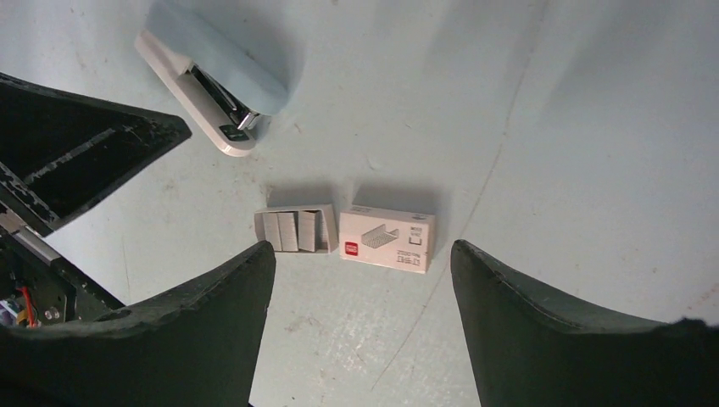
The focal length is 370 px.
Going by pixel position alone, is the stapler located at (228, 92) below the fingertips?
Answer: No.
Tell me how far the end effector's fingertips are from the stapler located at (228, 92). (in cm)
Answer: Approx. 14.0cm.
